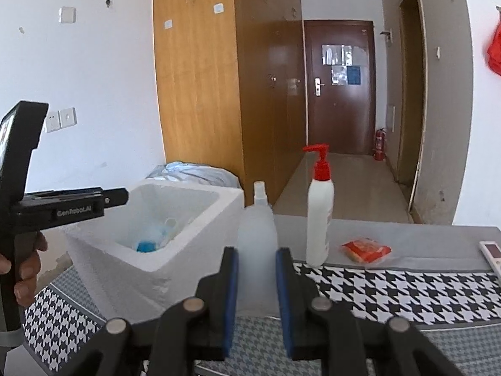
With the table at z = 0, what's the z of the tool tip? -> 0.204 metres.
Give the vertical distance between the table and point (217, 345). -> 0.223 metres.
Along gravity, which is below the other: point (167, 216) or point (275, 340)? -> Point (275, 340).
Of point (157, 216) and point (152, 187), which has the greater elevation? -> Point (152, 187).
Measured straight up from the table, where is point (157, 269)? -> 0.163 metres.
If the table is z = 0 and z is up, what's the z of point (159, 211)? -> 0.122 metres.
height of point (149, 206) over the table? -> 0.132 metres.
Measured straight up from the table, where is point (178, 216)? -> 0.118 metres.
